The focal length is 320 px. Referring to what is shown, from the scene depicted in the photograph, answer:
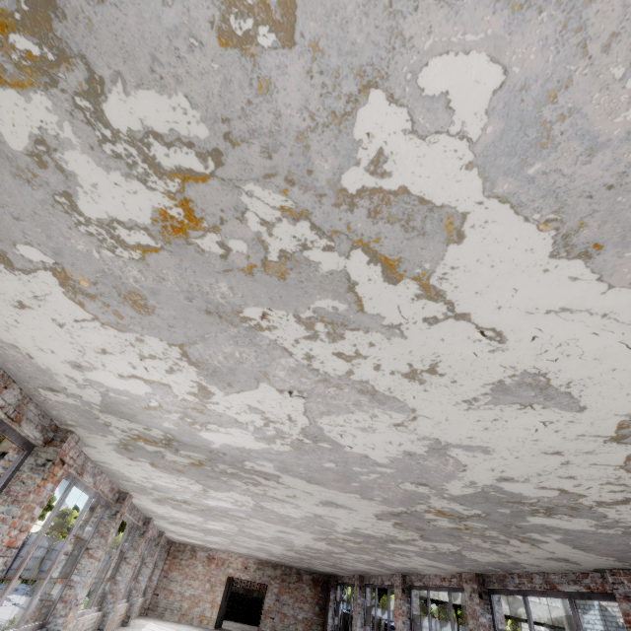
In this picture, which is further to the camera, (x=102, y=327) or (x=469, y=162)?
(x=102, y=327)

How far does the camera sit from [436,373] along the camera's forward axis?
7.13 feet

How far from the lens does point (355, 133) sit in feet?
3.80

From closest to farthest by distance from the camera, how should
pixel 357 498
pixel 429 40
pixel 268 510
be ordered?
pixel 429 40, pixel 357 498, pixel 268 510

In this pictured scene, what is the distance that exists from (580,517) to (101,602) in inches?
516

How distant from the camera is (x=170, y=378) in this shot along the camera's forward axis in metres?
2.87

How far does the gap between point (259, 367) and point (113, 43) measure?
76.8 inches

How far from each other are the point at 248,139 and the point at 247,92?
157 mm

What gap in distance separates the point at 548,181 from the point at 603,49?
1.25 ft

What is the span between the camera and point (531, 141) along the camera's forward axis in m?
1.09

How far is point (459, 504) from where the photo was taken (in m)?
4.32

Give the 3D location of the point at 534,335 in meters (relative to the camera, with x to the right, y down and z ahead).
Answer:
(1.23, 0.11, 1.77)

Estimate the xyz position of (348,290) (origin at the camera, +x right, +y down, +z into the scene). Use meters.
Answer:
(0.18, -0.14, 1.73)

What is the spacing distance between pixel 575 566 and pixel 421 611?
51.0 metres

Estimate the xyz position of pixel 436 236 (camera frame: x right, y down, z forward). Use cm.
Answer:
(54, -35, 141)

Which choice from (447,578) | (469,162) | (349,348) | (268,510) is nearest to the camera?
(469,162)

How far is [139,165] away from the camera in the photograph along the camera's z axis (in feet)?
4.53

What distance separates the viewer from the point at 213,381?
2.78m

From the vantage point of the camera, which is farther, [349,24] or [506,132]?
[506,132]

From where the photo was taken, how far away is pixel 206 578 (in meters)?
17.8

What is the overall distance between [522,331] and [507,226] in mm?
724

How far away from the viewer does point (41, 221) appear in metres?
1.71

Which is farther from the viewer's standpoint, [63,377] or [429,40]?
[63,377]
